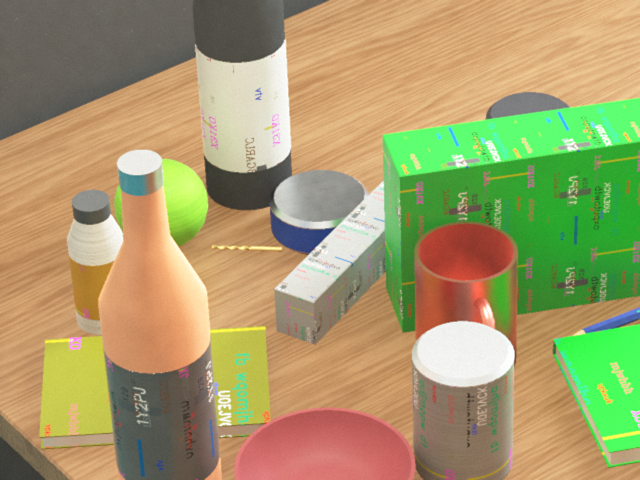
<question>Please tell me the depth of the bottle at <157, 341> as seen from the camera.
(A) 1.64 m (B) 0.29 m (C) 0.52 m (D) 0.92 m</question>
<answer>A</answer>
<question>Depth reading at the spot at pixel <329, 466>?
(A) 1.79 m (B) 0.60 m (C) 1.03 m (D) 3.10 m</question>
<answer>A</answer>
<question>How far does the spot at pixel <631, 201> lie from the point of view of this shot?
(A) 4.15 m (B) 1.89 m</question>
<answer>B</answer>
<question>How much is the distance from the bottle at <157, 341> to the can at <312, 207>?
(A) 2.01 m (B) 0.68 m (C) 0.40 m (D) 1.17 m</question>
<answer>C</answer>
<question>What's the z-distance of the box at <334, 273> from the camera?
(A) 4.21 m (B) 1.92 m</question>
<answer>B</answer>
